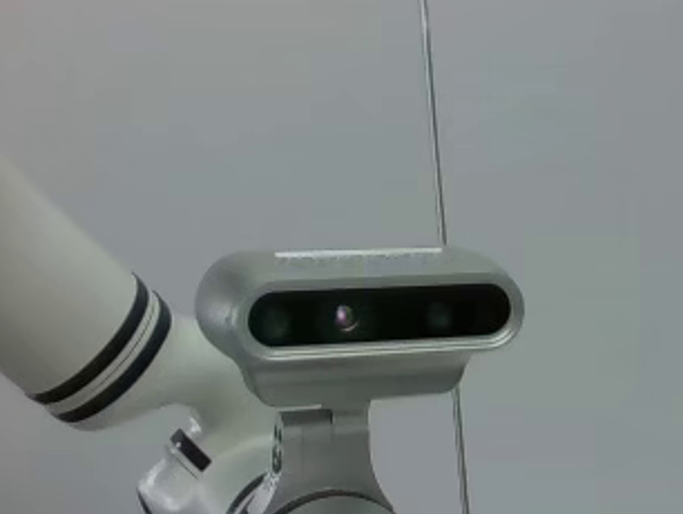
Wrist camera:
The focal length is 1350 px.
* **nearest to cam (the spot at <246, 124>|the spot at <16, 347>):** The spot at <16, 347>
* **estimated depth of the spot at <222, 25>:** 84.3 cm
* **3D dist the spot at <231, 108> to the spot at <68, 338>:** 39.4 cm
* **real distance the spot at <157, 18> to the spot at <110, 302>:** 39.9 cm
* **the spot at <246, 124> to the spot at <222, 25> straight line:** 6.1 cm
